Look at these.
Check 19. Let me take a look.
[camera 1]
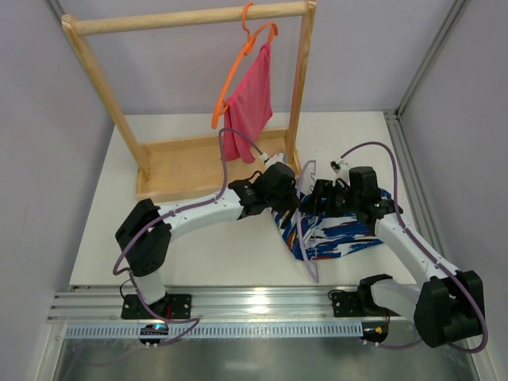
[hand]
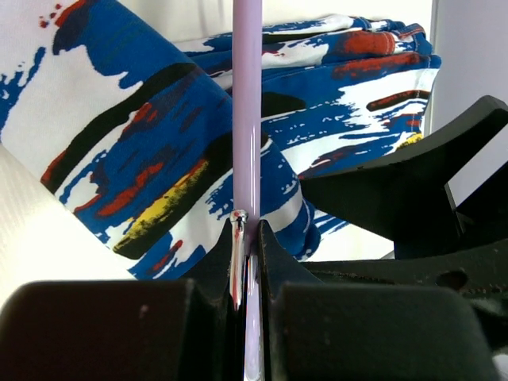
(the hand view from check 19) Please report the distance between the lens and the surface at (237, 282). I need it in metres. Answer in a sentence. Seen from the camera, the surface at (237, 282) lies at a depth of 0.085 m.
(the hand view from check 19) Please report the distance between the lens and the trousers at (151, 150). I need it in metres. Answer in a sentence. The estimated depth of the trousers at (151, 150) from the camera is 0.168 m.
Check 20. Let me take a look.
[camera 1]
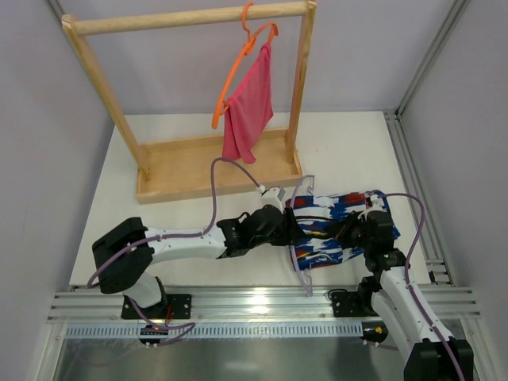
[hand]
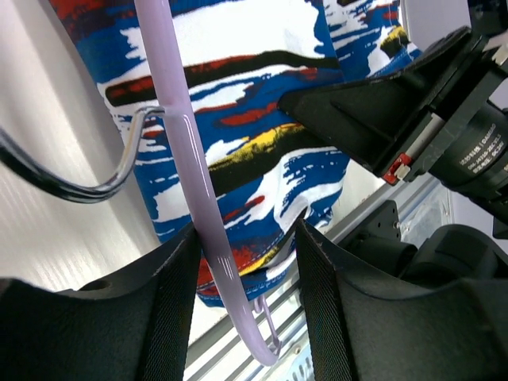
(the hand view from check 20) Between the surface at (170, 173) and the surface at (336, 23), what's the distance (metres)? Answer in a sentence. A straight line from the surface at (170, 173) to the surface at (336, 23) would be 0.234 m long.
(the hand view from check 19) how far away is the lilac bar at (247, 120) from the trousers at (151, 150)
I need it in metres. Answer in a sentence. The distance from the trousers at (151, 150) to the lilac bar at (247, 120) is 0.066 m.
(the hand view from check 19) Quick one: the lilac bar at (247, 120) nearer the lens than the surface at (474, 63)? Yes
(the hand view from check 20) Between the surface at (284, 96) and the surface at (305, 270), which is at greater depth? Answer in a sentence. Looking at the surface at (284, 96) and the surface at (305, 270), the one further back is the surface at (284, 96).
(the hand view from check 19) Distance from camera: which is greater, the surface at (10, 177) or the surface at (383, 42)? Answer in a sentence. For the surface at (10, 177) versus the surface at (383, 42), the deeper object is the surface at (383, 42).
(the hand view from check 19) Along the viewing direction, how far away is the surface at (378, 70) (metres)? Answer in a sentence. The surface at (378, 70) lies at roughly 0.324 m from the camera.
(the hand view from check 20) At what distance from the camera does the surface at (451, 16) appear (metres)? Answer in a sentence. Measured from the camera, the surface at (451, 16) is 0.479 m away.
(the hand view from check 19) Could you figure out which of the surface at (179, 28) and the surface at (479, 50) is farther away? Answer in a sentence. Of the surface at (179, 28) and the surface at (479, 50), the camera is farther from the surface at (479, 50).
